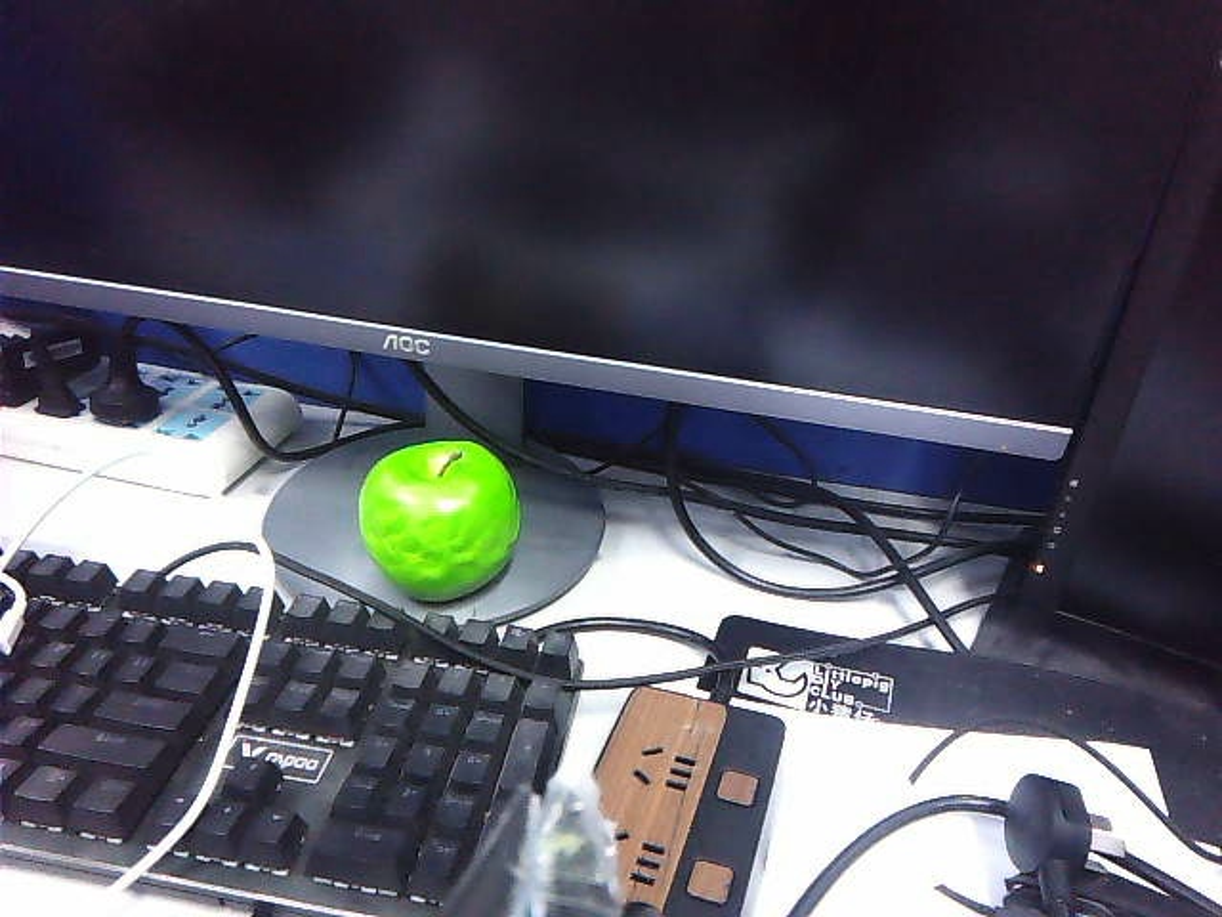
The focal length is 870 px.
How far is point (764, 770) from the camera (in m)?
0.347
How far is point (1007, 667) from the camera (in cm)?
43.7
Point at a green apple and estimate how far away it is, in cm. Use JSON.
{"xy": [440, 501], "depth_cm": 41.5}
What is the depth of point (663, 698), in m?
0.382
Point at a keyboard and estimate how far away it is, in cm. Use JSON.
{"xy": [379, 749], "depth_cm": 34.1}
